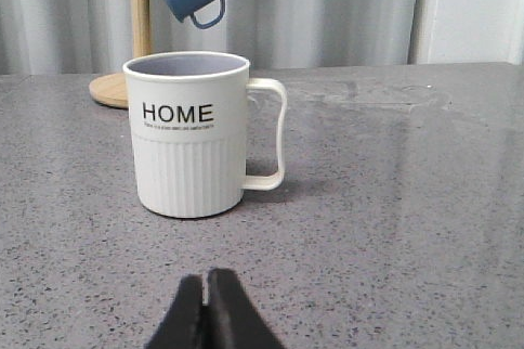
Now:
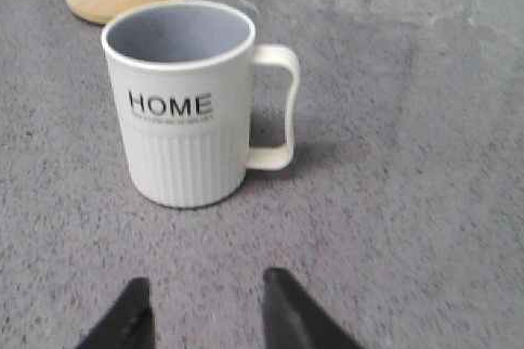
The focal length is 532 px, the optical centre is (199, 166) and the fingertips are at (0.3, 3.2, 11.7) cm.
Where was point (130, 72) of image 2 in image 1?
[145, 83]
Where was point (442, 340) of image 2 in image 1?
[420, 305]
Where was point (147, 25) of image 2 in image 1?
[160, 64]
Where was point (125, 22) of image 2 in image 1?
[142, 61]
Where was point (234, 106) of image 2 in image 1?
[232, 120]
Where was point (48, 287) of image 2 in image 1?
[58, 268]
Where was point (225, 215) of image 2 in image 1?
[223, 223]
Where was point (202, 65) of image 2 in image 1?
[206, 77]
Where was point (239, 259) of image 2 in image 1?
[235, 252]
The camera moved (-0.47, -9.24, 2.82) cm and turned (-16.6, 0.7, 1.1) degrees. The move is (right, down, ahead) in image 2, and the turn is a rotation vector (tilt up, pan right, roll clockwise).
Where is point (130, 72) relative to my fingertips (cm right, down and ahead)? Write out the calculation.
Same point in image 1: (145, 83)
Lens distortion: small
Without the rotation = (145, 83) rotated by (16.6, -0.7, -1.1) degrees = (130, -86)
Shift in y = -86 - 72 = -158 px
Pixels from centre = -86 - 166 = -252 px
Depth = (focal length * move down - pixels from centre * move ahead) / shift = (532 * (-9.24) - (-252) * 2.82) / (-158) = (-4915.68 - (-710.64)) / (-158) = -4205.04 / (-158) = 26.6 cm
Right of the camera = (x - centre x) * depth / focal length = (130 - 199) * 26.6 / 532 = -3.5 cm
Down from the camera = (y - centre y) * depth / focal length = (72 - 166) * 26.6 / 532 = -4.7 cm
Offset = (right, down, depth) - fingertips = (-3.5, -4.7, 26.6) - (0.3, 3.2, 11.7) = (-3.8, -7.9, 14.9) cm
Between the fingers? no
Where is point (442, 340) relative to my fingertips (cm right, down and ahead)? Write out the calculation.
Same point in image 1: (420, 305)
Lens distortion: small
Without the rotation = (420, 305) rotated by (16.6, -0.7, -1.1) degrees = (407, 144)
Shift in y = 144 - 340 = -196 px
Pixels from centre = 144 - 166 = -22 px
Depth = (focal length * move down - pixels from centre * move ahead) / shift = (532 * (-9.24) - (-22) * 2.82) / (-196) = (-4915.68 - (-62.04)) / (-196) = -4853.64 / (-196) = 24.8 cm
Right of the camera ≈ 11.2 cm
Down from the camera ≈ 8.0 cm
Offset = (right, down, depth) - fingertips = (11.2, 8.0, 24.8) - (0.3, 3.2, 11.7) = (10.9, 4.8, 13.1) cm
Between the fingers? no
